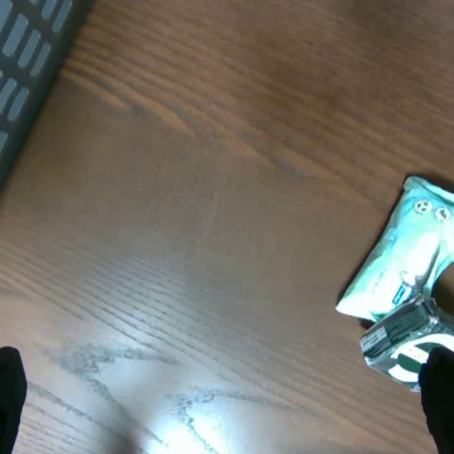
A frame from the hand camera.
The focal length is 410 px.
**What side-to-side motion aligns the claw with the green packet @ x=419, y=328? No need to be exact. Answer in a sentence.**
The left/right displacement of the green packet @ x=419, y=328 relative to the tool tip is 0.14 m right.

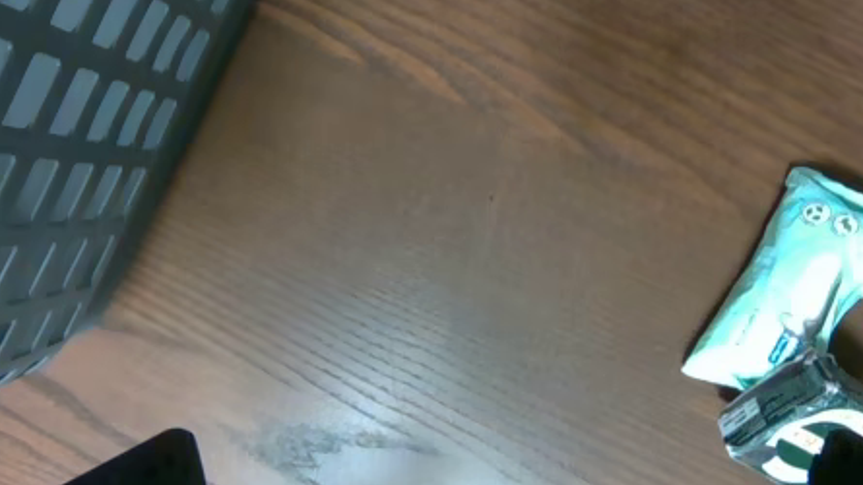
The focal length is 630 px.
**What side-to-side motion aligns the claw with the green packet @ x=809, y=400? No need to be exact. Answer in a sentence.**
The left/right displacement of the green packet @ x=809, y=400 relative to the tool tip is 0.14 m right.

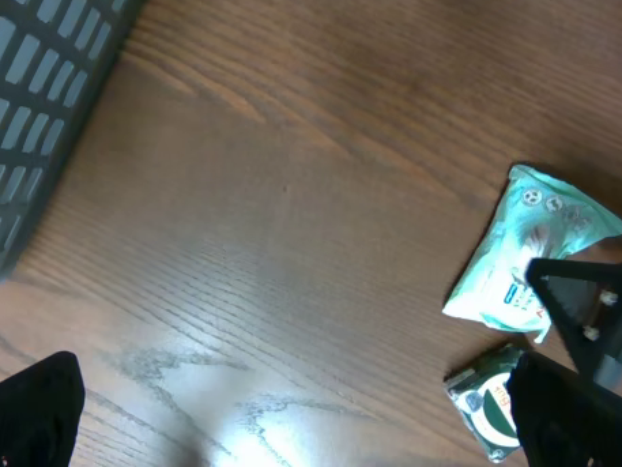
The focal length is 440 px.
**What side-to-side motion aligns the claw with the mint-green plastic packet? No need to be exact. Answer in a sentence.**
The left/right displacement of the mint-green plastic packet relative to the tool tip is 0.18 m right.

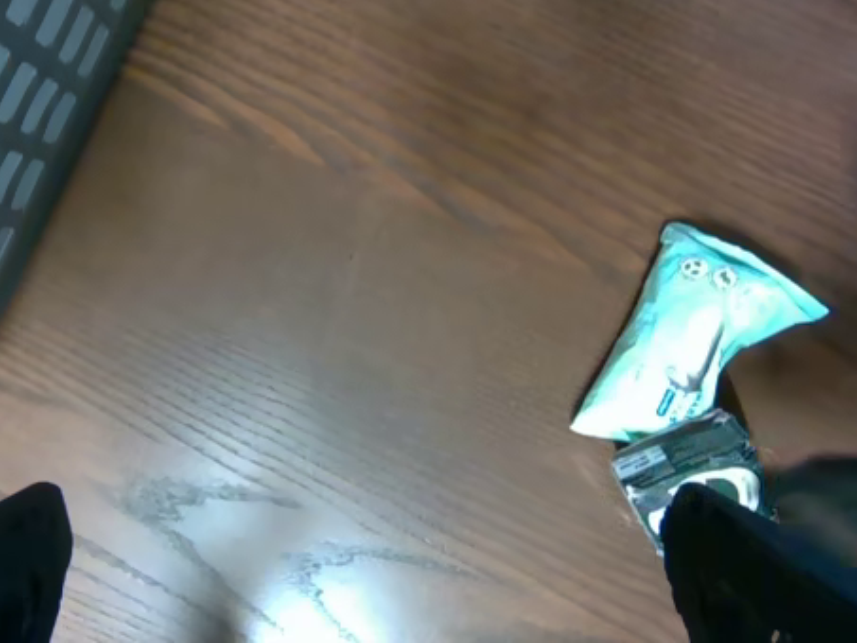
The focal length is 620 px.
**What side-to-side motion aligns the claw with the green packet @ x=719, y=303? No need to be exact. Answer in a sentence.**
The left/right displacement of the green packet @ x=719, y=303 relative to the tool tip is 0.18 m right.

